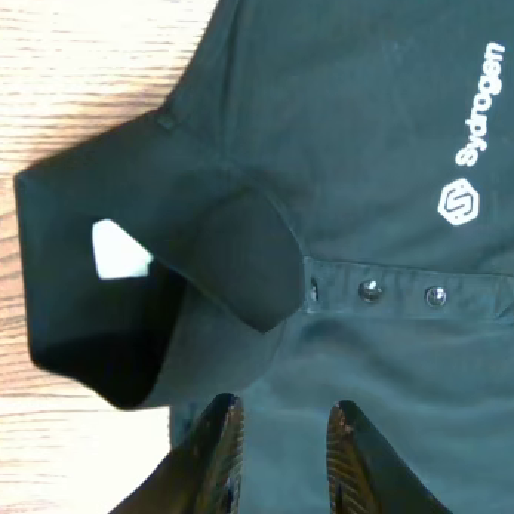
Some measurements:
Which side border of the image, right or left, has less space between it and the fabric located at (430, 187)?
Right

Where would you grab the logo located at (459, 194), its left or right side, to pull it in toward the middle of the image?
Left

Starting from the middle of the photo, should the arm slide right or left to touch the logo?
Right

